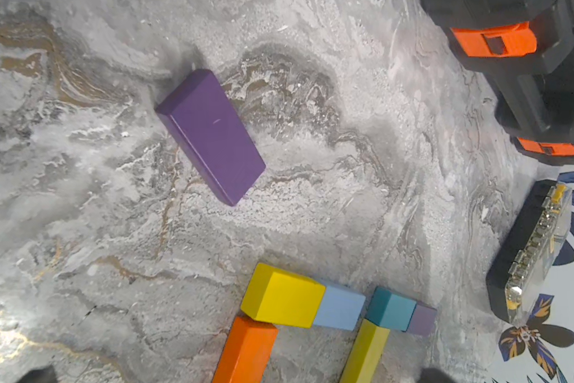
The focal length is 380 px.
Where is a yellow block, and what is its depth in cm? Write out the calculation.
Pixel: (284, 296)
Edges: (275, 323), (290, 273)
Apparent span = √((290 − 275)² + (323 − 273)²) = 52 px
Physical span ≈ 3.1 cm
Distance = focal length × physical span / apparent span = 380 × 3.1 / 52 = 22.7 cm
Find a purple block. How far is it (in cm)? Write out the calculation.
Pixel: (197, 114)
Edges: (179, 85), (249, 187)
Apparent span = √((249 − 179)² + (187 − 85)²) = 124 px
Physical span ≈ 6.0 cm
Distance = focal length × physical span / apparent span = 380 × 6.0 / 124 = 18.4 cm
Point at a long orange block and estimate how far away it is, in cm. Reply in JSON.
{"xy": [246, 352], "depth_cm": 23.0}
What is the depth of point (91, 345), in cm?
17.9
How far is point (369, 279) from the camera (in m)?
0.331
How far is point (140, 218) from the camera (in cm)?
18.1
